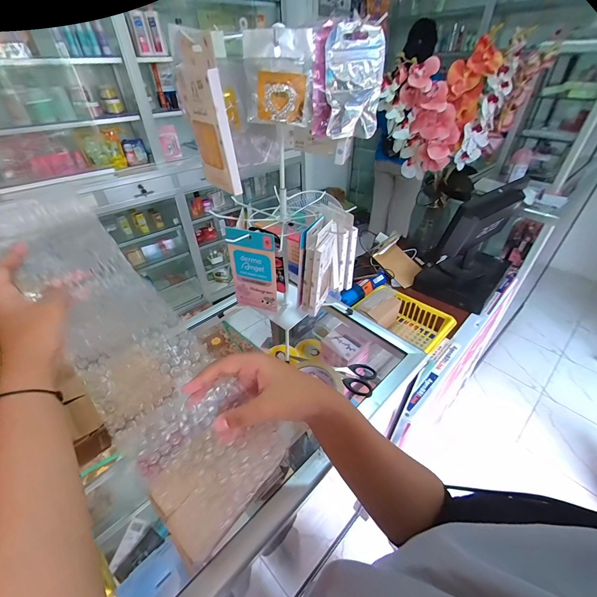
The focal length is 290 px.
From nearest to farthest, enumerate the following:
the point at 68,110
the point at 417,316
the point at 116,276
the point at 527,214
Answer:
the point at 116,276 → the point at 417,316 → the point at 527,214 → the point at 68,110

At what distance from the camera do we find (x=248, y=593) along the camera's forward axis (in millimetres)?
962

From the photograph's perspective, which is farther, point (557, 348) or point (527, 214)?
point (557, 348)

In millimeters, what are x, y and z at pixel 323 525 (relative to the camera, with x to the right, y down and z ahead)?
(96, 876, 1126)

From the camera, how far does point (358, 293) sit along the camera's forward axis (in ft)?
3.01

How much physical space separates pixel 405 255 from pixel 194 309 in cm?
134.9

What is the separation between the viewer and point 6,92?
1258mm

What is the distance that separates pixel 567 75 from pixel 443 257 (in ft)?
2.84

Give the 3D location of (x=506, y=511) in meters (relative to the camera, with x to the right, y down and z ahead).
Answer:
(0.197, 0.202, 0.277)

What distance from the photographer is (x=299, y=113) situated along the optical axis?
287 millimetres

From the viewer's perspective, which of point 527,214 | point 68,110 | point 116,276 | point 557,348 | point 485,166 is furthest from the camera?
point 557,348

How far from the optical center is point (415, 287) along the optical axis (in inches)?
40.52

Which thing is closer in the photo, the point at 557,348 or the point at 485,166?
the point at 485,166

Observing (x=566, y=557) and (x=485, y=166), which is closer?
(x=566, y=557)

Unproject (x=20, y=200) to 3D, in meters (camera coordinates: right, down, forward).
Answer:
(-1.269, -0.446, 1.333)

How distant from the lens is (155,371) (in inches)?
11.75

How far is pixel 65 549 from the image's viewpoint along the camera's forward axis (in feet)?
0.72

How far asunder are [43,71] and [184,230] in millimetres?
864

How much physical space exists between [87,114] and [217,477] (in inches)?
72.10

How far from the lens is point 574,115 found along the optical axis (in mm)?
1063

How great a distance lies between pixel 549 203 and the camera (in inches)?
40.59

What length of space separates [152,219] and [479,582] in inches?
73.80

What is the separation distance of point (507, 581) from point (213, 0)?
2.29 meters
